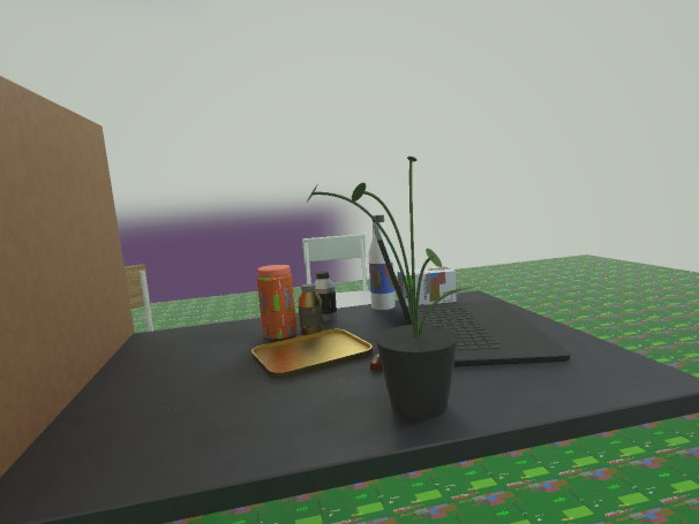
For the tray located at (309, 352) and the bottle located at (380, 272), which is farther from the camera?

bottle

I want the one farther from the camera, the spot at pixel (589, 510) or the spot at pixel (591, 440).

spot at pixel (591, 440)

Given the spot at pixel (286, 356) and the spot at pixel (320, 282), return the one farther from the camera.

spot at pixel (320, 282)

How far back is the spot at pixel (307, 357) relative to the spot at pixel (416, 380), as seen by the camera? Report lengths in inches. Just the number.

10

